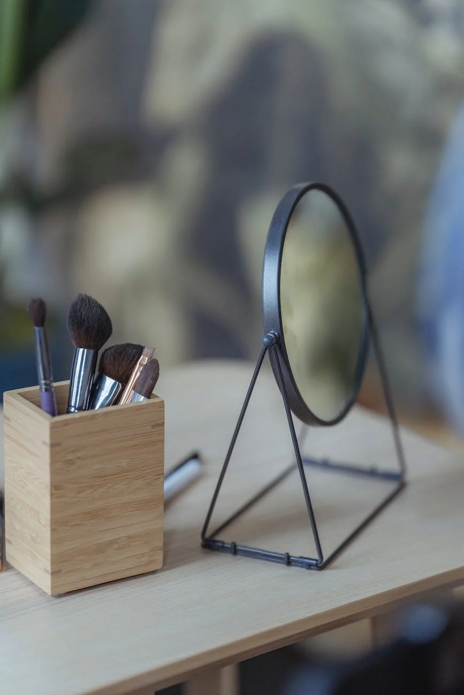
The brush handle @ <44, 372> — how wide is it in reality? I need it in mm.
9 mm
